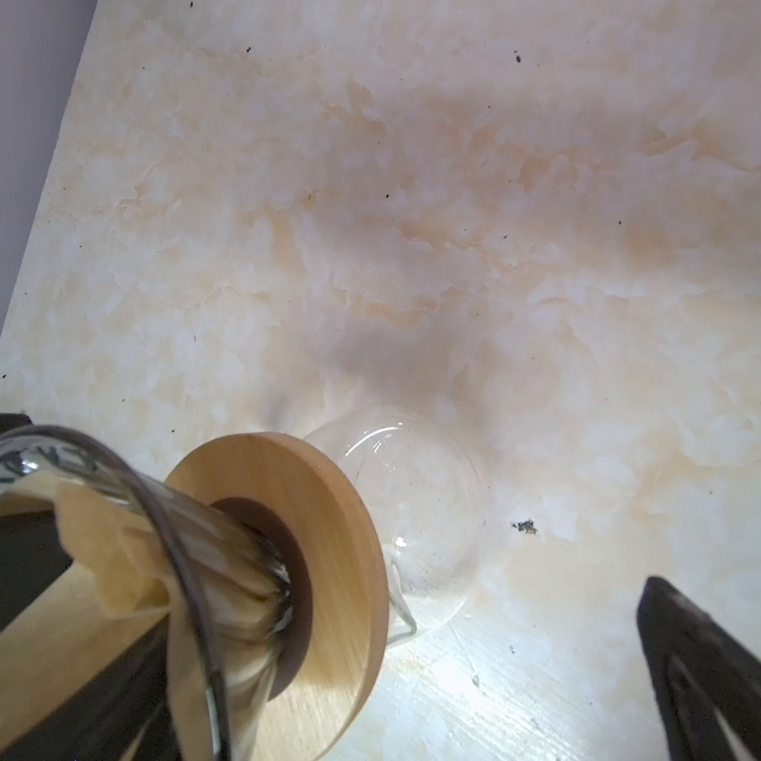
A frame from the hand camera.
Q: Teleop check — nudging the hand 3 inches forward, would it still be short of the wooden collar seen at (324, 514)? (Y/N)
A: N.
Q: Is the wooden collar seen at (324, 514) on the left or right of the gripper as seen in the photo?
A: Left.
